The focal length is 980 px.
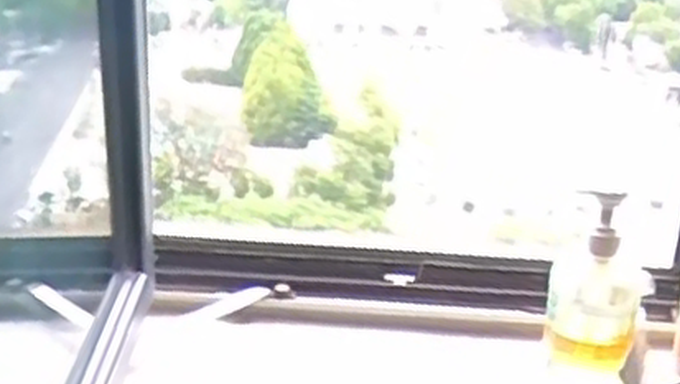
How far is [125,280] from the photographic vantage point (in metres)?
0.843

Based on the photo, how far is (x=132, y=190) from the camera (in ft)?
2.775

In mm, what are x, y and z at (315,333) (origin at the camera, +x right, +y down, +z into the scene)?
(-24, 139, 963)

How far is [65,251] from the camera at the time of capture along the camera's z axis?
1002mm

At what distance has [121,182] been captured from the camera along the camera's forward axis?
84.6 centimetres

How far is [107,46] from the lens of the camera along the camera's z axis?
0.778 metres

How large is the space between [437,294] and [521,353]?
3.91 inches

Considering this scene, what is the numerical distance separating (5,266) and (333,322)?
33.5 cm

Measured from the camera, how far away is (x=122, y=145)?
0.822 m

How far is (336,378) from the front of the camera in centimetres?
98.2

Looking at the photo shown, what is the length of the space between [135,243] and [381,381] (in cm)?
28.8

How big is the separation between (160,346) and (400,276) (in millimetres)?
251

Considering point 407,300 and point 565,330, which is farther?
point 407,300

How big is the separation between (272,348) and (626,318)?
0.343m

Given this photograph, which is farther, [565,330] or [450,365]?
[450,365]

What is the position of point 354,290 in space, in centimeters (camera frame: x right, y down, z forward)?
(1.5, 9.9, 97.7)

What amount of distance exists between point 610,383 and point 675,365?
2.49 inches

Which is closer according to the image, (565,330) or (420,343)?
(565,330)

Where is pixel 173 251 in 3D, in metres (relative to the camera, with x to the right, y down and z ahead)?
(-0.172, 0.061, 1.008)

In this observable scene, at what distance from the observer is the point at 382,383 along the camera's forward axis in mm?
980

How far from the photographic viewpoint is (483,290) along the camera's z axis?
3.211 ft
